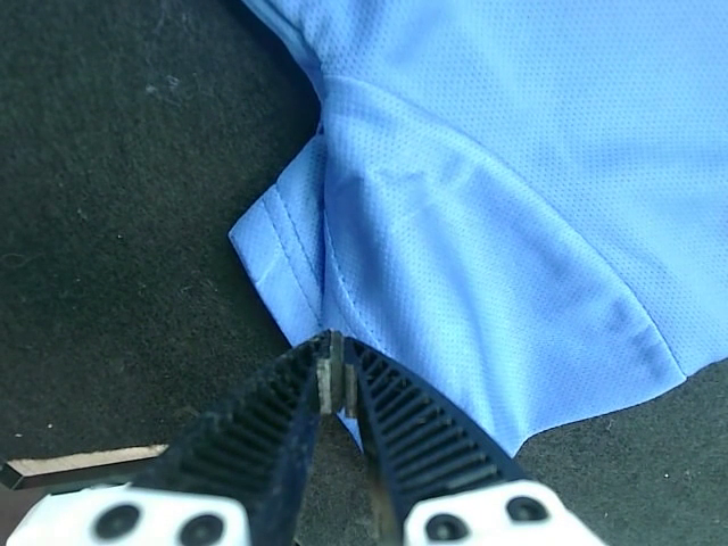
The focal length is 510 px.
point (304,367) or the black cloth-covered desk seen at (115,216) farther away: The black cloth-covered desk seen at (115,216)
point (619,471) observed depth: 18.5cm
point (256,281) depth: 14.6cm
